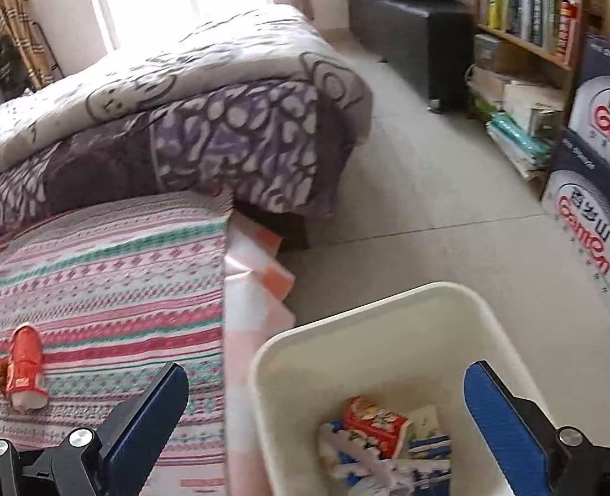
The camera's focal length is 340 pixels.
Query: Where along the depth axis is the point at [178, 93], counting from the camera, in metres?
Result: 0.532
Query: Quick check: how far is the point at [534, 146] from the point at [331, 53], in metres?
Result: 0.529
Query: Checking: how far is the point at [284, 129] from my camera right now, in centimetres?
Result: 49.7
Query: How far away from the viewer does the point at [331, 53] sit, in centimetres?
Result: 60.4
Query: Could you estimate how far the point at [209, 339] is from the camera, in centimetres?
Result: 30.4
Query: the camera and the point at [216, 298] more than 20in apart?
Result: No
